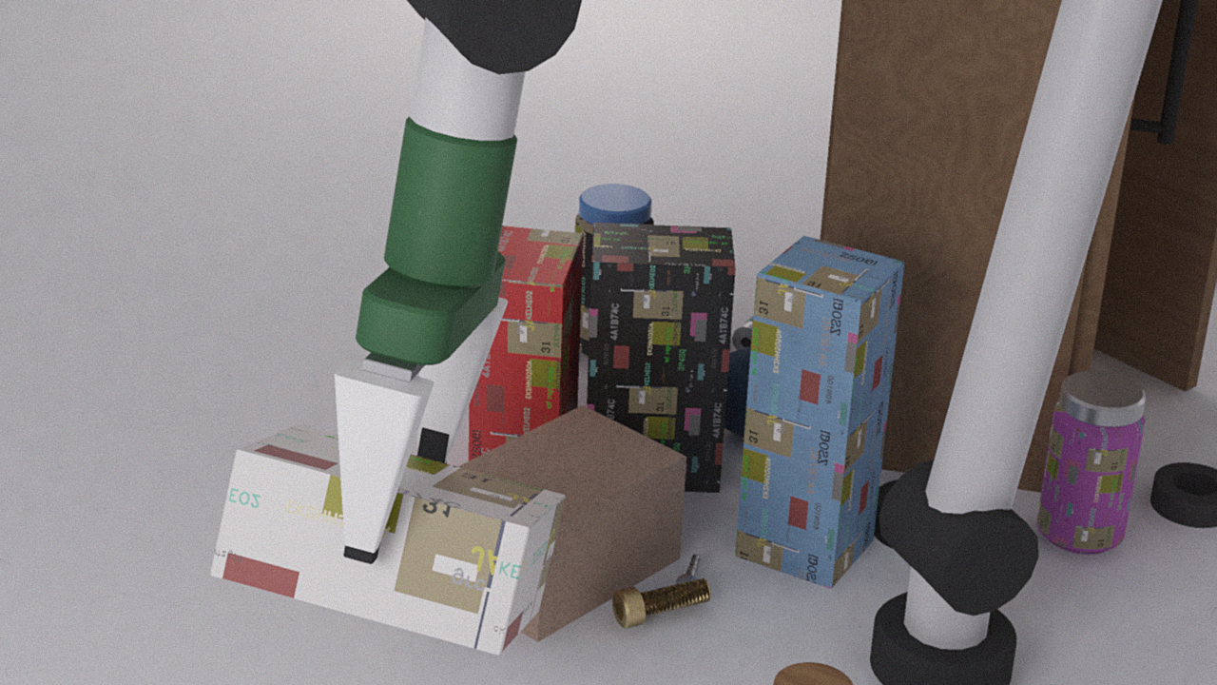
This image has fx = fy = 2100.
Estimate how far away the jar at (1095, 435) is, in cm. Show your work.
Real size: about 12.4 cm
Edges: (1075, 552), (1107, 372)
Size in pixels = sqrt((1107 - 1075)^2 + (552 - 372)^2) = 183 px
Distance = focal length * real size / size in pixels = 2100 * 12.4 / 183 = 142.3 cm
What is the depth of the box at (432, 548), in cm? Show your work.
Real size: about 17.1 cm
Edges: (227, 494), (545, 578)
Size in pixels = sqrt((545 - 227)^2 + (578 - 494)^2) = 329 px
Distance = focal length * real size / size in pixels = 2100 * 17.1 / 329 = 109.1 cm
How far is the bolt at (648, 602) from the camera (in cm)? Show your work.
Real size: about 6.4 cm
Edges: (613, 611), (709, 587)
Size in pixels = sqrt((709 - 613)^2 + (611 - 587)^2) = 99 px
Distance = focal length * real size / size in pixels = 2100 * 6.4 / 99 = 135.8 cm
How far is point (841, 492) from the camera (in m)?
1.35
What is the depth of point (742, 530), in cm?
139.9
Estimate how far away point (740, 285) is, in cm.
177.9
